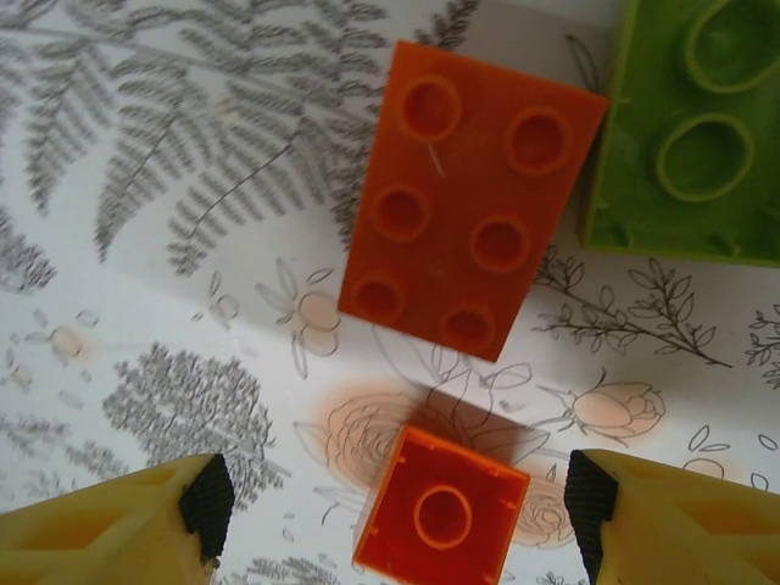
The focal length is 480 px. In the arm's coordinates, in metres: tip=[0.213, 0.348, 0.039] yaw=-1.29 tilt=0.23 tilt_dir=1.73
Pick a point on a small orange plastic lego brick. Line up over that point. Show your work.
Small orange plastic lego brick: pixel (443, 518)
Where the gripper would land: (422, 393)
Error right in the picture ≈ 0.008 m
Error up in the picture ≈ -0.021 m
Picture right, in the arm's axes = (cos(yaw), sin(yaw)) = (cos(-1.29), sin(-1.29)) = (0.277, -0.961)
Picture up, in the arm's axes = (-sin(yaw), cos(yaw)) = (0.961, 0.277)
Move = error right * picture right + error up * picture up = 0.008 * (0.277, -0.961) + (-0.021) * (0.961, 0.277) = (-0.018, -0.014) m
Target = tip + move = (0.213, 0.348) + (-0.018, -0.014) = (0.195, 0.334) m
Length of the move = sqrt((-0.018)^2 + (-0.014)^2) = 0.023 m
Lined up before moving (within 0.02 m)? 0.023 >= 0.02, so no
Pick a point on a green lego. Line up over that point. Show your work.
Green lego: pixel (686, 170)
Where the gripper would land: (422, 393)
Error right in the picture ≈ 0.044 m
Error up in the picture ≈ 0.057 m
Picture right, in the arm's axes = (cos(yaw), sin(yaw)) = (cos(-1.29), sin(-1.29)) = (0.277, -0.961)
Picture up, in the arm's axes = (-sin(yaw), cos(yaw)) = (0.961, 0.277)
Move = error right * picture right + error up * picture up = 0.044 * (0.277, -0.961) + 0.057 * (0.961, 0.277) = (0.067, -0.026) m
Target = tip + move = (0.213, 0.348) + (0.067, -0.026) = (0.280, 0.322) m
Length of the move = sqrt(0.067^2 + (-0.026)^2) = 0.072 m
Lined up before moving (within 0.02 m)? 0.072 >= 0.02, so no
